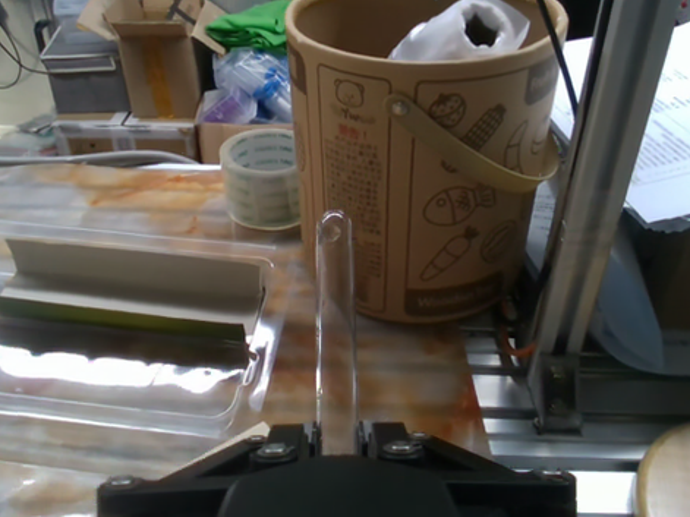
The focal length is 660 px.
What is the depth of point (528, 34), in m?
0.431
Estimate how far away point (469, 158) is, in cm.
43.3
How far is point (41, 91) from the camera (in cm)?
226.4
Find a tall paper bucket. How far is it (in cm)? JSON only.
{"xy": [428, 153], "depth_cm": 43.2}
